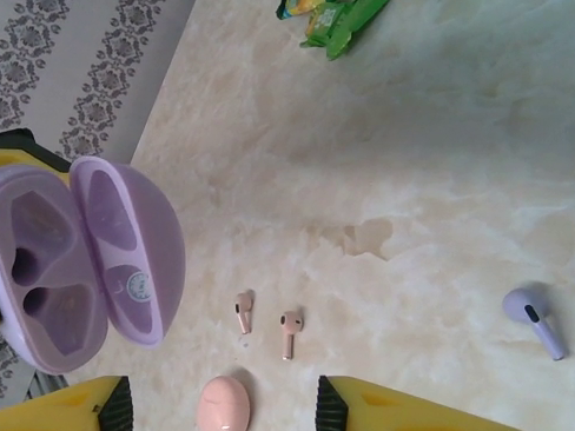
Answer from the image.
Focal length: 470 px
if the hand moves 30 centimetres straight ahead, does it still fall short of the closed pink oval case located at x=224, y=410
nope
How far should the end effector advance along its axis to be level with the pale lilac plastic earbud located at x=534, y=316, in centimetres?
Looks like 8.9 centimetres.
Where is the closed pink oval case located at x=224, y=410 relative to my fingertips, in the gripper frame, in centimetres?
It's 0.1 centimetres right, 18.5 centimetres down and 16.5 centimetres forward.
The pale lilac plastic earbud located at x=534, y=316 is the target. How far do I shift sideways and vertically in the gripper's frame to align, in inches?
It's 5.2 inches right and 1.9 inches down.
